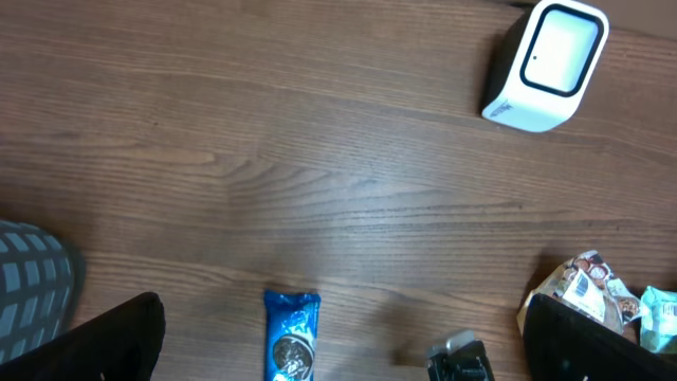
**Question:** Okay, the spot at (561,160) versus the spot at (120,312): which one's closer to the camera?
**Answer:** I'd say the spot at (120,312).

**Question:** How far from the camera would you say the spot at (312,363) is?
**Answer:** About 36.2cm.

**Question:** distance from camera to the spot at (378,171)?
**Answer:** It's about 40.9cm away.

